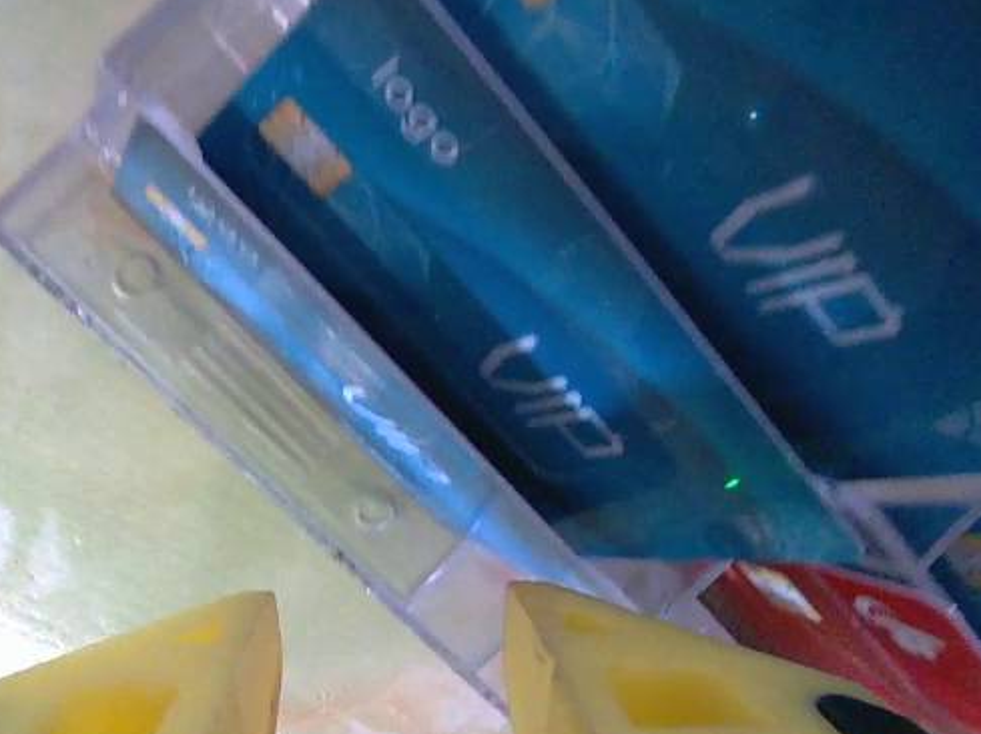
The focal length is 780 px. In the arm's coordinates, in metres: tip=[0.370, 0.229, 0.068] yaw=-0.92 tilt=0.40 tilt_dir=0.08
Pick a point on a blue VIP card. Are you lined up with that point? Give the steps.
Blue VIP card: at (378, 149)
Going straight down, the gripper lands at: (323, 485)
Error right in the picture ≈ 0.000 m
Error up in the picture ≈ 0.054 m
Picture right, in the arm's axes = (cos(yaw), sin(yaw)) = (cos(-0.92), sin(-0.92)) = (0.606, -0.796)
Picture up, in the arm's axes = (-sin(yaw), cos(yaw)) = (0.796, 0.606)
Move = error right · picture right + error up · picture up = 0.000 · (0.606, -0.796) + 0.054 · (0.796, 0.606) = (0.043, 0.033) m
Target = tip + move = (0.370, 0.229) + (0.043, 0.033) = (0.413, 0.262) m
Length of the move = √(0.043² + 0.033²) = 0.054 m
Lined up (within 0.02 m)? 0.054 ≥ 0.02, so no
